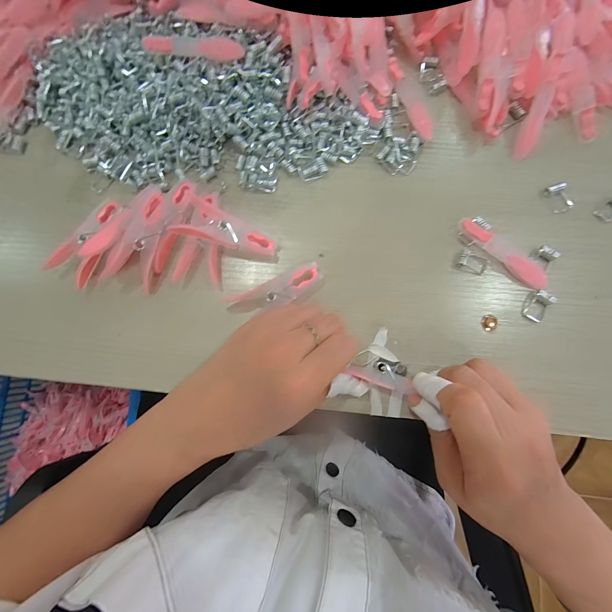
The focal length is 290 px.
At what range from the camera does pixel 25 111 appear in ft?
0.859

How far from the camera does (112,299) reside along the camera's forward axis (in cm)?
23.7

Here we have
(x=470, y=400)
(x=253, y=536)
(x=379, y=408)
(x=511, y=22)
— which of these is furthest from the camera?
(x=511, y=22)

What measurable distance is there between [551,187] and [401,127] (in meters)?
0.129

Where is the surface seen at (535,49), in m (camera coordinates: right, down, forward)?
(0.182, -0.203, 0.226)

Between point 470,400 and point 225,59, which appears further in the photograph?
point 225,59

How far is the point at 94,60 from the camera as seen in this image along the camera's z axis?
24.4cm

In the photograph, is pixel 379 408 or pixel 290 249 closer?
pixel 379 408

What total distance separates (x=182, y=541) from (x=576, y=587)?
232mm

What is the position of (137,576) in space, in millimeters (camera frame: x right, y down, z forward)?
(-87, 140, 148)

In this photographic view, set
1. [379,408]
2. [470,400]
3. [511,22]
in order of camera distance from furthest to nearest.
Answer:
[511,22]
[379,408]
[470,400]

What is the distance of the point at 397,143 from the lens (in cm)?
23.4

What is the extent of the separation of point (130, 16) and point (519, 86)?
1.089 feet

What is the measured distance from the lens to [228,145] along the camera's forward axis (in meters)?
0.252

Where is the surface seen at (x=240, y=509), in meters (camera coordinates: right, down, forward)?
(-0.044, 0.136, 0.191)

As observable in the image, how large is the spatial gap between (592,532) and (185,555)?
0.242 m

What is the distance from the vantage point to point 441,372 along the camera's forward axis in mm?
185

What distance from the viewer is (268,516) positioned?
18.9 centimetres

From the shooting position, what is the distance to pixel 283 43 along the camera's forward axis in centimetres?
23.3

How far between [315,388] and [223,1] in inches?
12.03

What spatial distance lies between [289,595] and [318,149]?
12.17 inches

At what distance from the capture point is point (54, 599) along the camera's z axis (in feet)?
0.520

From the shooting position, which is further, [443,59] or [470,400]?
[443,59]
